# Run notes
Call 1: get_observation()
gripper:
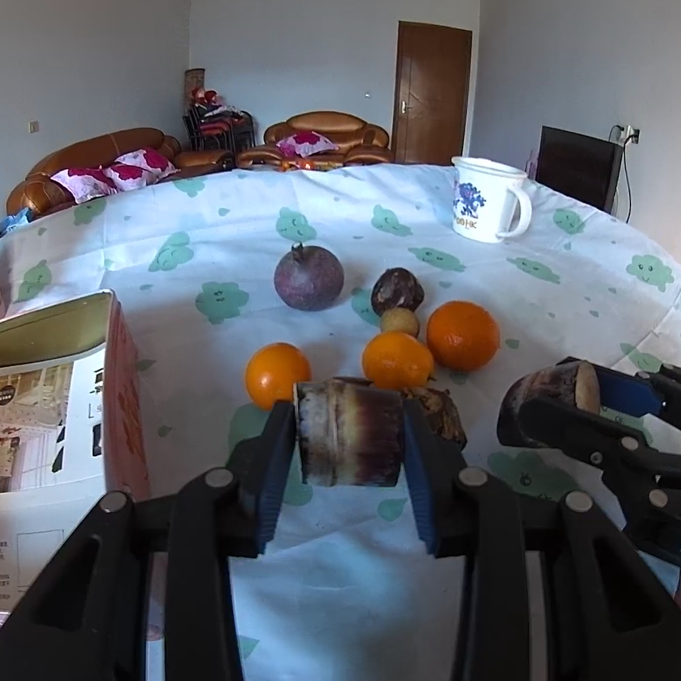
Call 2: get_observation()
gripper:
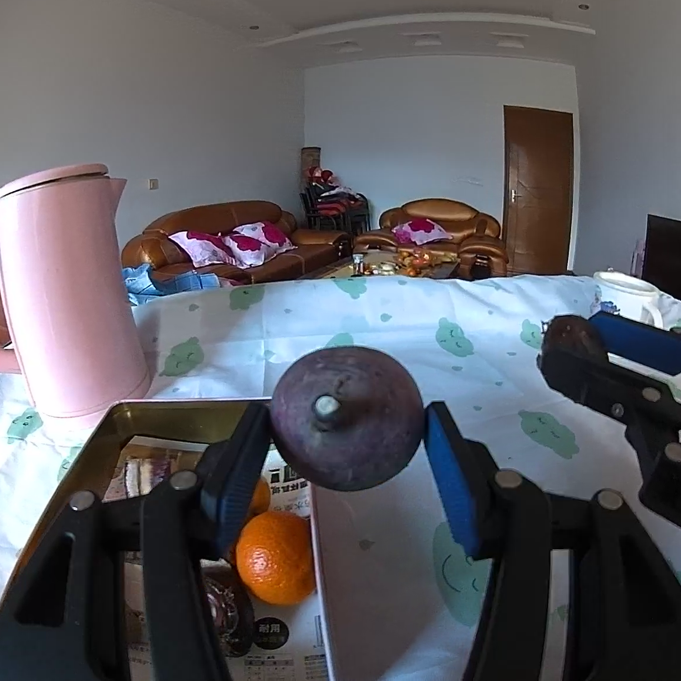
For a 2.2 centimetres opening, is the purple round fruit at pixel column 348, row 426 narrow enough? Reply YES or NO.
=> NO
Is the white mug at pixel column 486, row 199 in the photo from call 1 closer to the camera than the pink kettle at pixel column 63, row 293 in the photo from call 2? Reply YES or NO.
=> NO
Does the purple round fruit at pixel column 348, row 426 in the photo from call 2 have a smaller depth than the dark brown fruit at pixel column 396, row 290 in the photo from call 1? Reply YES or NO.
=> YES
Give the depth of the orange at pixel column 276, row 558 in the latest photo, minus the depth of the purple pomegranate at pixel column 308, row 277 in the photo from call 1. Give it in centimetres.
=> -12.4 centimetres
